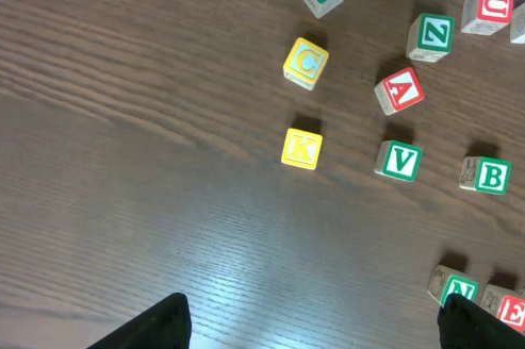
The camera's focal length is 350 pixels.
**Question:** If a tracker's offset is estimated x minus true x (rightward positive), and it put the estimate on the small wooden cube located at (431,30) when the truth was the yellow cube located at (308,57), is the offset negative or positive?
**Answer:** Positive

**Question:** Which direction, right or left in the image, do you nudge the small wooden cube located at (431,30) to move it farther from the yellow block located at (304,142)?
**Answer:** Right

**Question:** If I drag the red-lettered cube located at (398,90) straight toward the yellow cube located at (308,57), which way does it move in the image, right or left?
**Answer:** Left

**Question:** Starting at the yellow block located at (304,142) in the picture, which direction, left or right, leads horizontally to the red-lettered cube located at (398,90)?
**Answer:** Right

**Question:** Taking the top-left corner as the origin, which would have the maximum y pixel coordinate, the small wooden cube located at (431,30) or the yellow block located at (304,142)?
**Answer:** The yellow block

